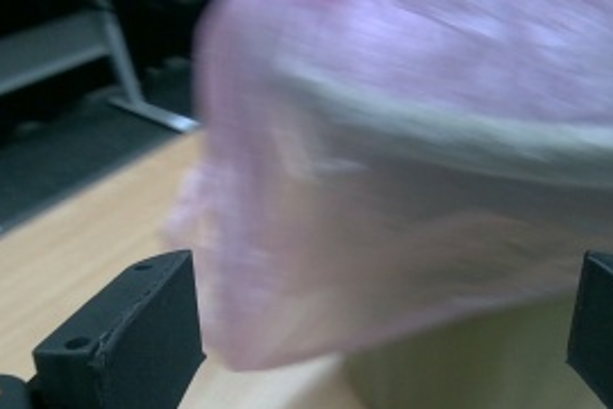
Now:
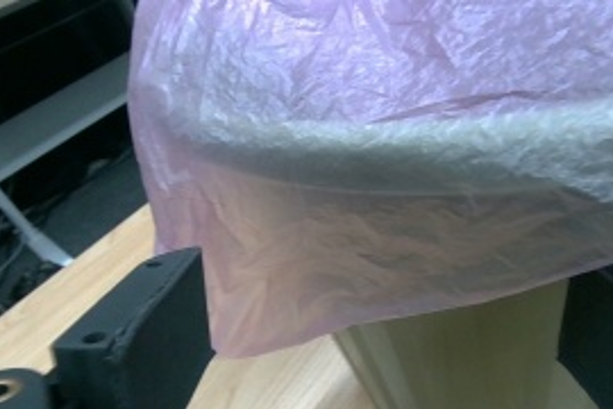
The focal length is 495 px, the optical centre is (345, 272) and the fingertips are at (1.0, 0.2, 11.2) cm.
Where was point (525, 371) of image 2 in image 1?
[524, 369]
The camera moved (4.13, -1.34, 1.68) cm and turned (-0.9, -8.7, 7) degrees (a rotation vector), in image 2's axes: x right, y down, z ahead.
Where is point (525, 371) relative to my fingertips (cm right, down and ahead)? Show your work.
Match in image 1: (524, 369)
Lens distortion: small
With the camera's turn undone = (524, 369) rotated by (0.9, 8.7, -7) degrees = (625, 339)
Parallax in x = 625 − 525 = 100 px
Pixels from centre = 625 − 345 = 280 px
Depth = (focal length × move right − pixels from centre × move ahead) ÷ parallax = (495 × 4.13 − 280 × 1.68) ÷ 100 = (2044.35 − 470.4) ÷ 100 = 1573.95 ÷ 100 = 15.7 cm
Right of the camera = (x − centre x) × depth ÷ focal length = (525 − 345) × 15.7 ÷ 495 = 5.7 cm
Down from the camera = (y − centre y) × depth ÷ focal length = (371 − 272) × 15.7 ÷ 495 = 3.1 cm
Offset = (right, down, depth) − fingertips = (5.7, 3.1, 15.7) − (1.0, 0.2, 11.2) = (4.7, 2.9, 4.5) cm
Between the fingers? no
